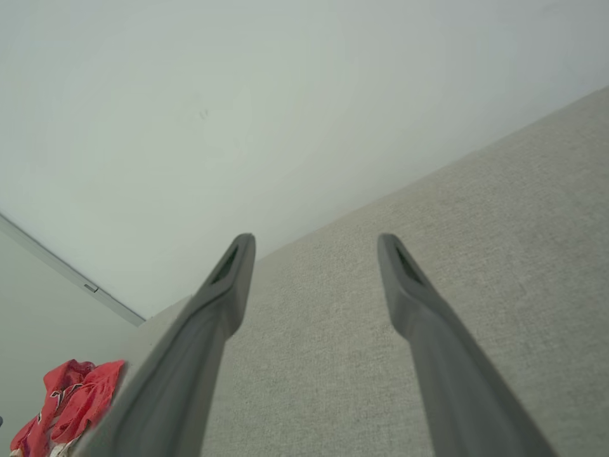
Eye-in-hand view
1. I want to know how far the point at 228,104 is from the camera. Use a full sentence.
The camera is separated from the point at 228,104 by 561 mm.
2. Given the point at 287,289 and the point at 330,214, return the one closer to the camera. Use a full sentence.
Between the point at 287,289 and the point at 330,214, the one that comes first in depth is the point at 287,289.
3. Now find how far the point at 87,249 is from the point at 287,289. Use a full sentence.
Between the point at 287,289 and the point at 87,249, the distance is 717 mm.
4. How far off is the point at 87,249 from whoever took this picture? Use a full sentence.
The image puts the point at 87,249 at a depth of 838 mm.
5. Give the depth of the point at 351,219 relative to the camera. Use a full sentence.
Seen from the camera, the point at 351,219 lies at a depth of 451 mm.
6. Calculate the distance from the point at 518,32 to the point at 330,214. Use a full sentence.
The straight-line distance between the point at 518,32 and the point at 330,214 is 428 mm.
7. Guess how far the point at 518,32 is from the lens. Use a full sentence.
The image puts the point at 518,32 at a depth of 434 mm.
